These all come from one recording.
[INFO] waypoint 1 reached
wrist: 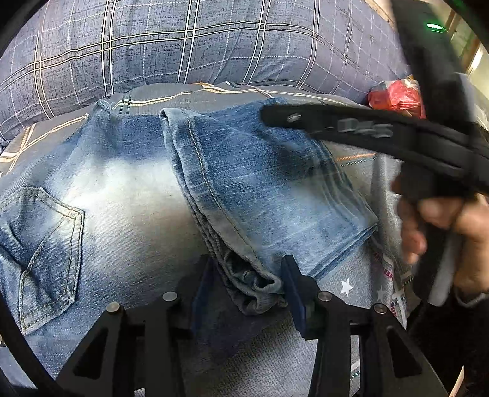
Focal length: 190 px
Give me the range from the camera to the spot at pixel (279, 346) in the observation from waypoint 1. The camera is 9.9 centimeters from the spot at pixel (279, 346) in the observation from waypoint 1.
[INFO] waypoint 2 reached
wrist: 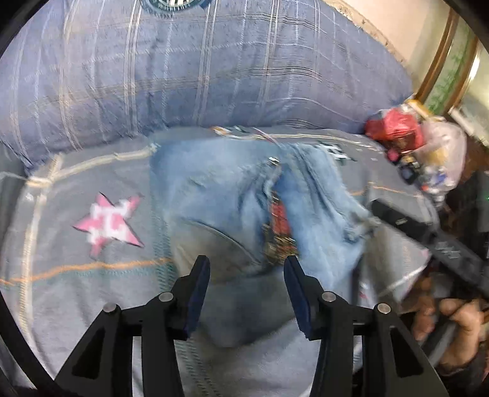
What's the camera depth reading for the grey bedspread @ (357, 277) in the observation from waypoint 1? 14.3 centimeters, roughly.
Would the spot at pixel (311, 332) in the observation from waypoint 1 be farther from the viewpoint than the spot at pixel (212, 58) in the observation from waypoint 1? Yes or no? no
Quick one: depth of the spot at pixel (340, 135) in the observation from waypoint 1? It's roughly 10.6 centimeters from the lens.
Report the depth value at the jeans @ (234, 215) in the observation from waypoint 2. Looks like 17.8 centimeters.
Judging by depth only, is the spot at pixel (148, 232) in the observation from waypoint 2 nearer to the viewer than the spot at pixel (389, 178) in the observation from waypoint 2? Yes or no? yes
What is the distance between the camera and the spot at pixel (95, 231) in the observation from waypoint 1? About 10.0 centimeters from the camera.
